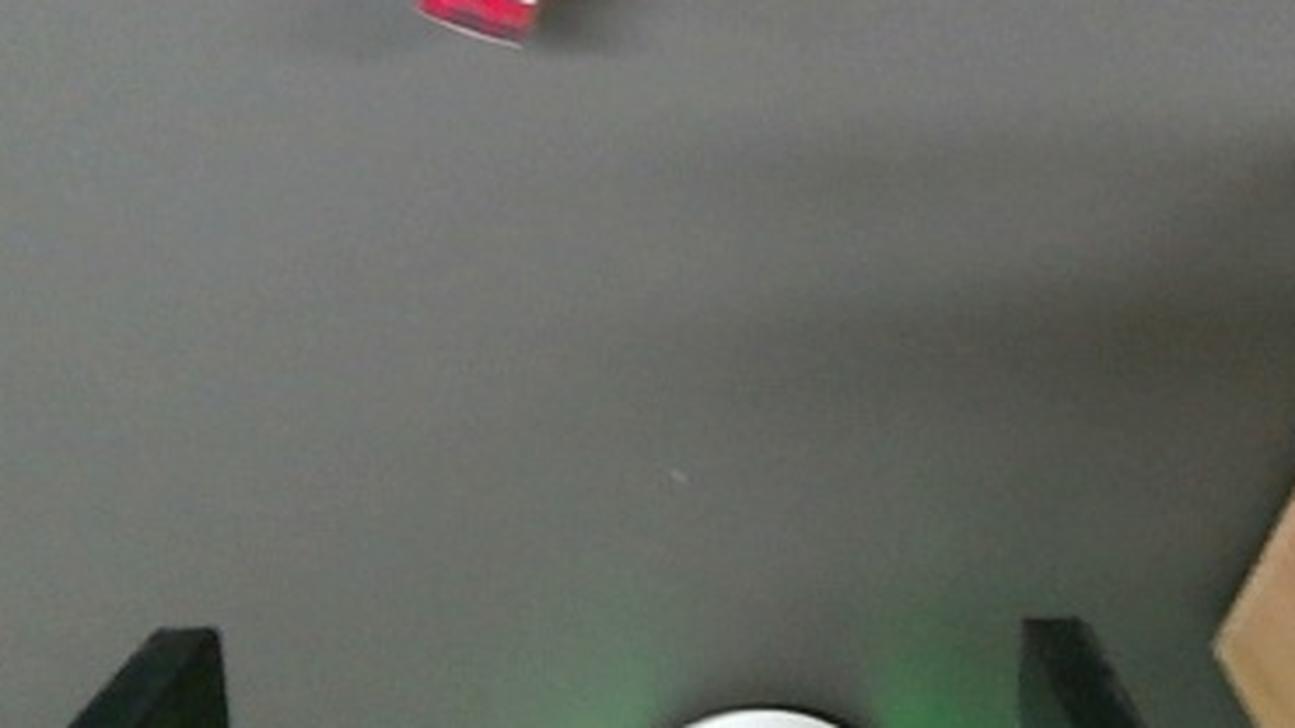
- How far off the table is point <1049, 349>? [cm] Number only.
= 0.0
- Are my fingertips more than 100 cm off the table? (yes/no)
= No
